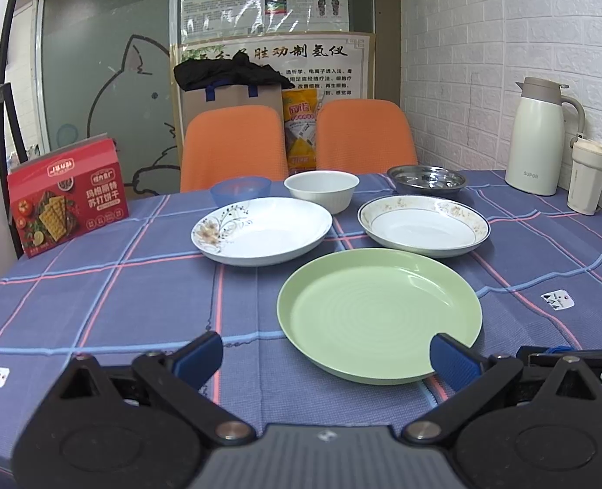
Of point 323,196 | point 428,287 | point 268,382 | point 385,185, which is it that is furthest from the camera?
point 385,185

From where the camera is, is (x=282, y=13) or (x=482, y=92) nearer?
(x=482, y=92)

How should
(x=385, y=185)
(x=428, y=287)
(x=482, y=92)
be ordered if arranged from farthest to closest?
1. (x=482, y=92)
2. (x=385, y=185)
3. (x=428, y=287)

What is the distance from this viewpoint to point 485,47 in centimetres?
72.7

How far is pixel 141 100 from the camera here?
1.320 metres

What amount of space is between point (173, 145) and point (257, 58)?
569mm

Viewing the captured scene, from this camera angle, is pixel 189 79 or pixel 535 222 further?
pixel 189 79

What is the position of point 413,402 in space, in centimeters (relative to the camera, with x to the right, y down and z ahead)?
(7.4, 10.7, 19.0)

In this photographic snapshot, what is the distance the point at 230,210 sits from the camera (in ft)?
1.497

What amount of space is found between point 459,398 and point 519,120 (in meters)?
0.690

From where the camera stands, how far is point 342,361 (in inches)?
9.06

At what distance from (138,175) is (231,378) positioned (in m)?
1.552

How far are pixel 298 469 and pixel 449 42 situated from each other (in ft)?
4.126

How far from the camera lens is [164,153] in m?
1.459

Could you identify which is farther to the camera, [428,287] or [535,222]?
[535,222]

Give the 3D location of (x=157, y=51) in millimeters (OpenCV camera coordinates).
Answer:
(-692, -899, 1217)

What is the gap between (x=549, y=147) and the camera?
1.621 feet

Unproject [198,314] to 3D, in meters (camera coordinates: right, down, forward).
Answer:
(-0.097, 0.065, 0.292)

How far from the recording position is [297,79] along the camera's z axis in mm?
1345

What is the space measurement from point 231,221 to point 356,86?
122.3cm

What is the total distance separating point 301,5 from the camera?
46.16 inches

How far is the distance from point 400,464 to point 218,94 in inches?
52.54

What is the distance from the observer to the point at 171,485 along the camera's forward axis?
0.041 meters
